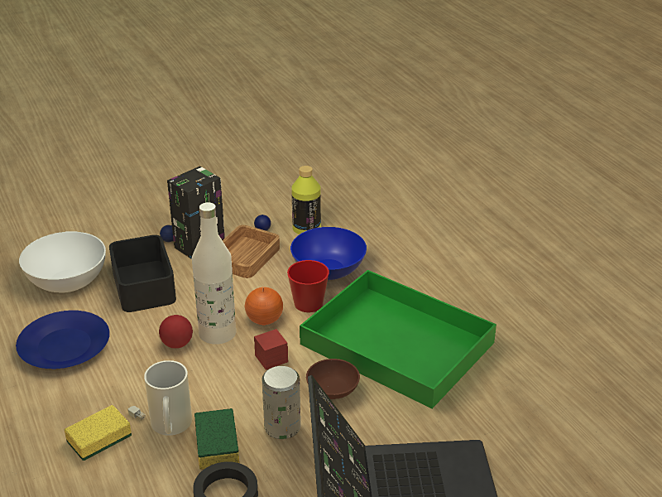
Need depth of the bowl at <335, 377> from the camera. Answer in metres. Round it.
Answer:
1.9 m
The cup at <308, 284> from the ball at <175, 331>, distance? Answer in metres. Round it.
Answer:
0.3 m
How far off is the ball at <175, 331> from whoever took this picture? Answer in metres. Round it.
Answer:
1.9 m
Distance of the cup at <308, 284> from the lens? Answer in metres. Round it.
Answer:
2.0 m
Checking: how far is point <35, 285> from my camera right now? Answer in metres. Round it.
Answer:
2.1 m
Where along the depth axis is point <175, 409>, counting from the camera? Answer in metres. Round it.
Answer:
1.7 m
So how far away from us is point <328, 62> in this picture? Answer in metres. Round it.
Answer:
3.1 m
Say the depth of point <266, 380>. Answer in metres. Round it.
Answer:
1.7 m
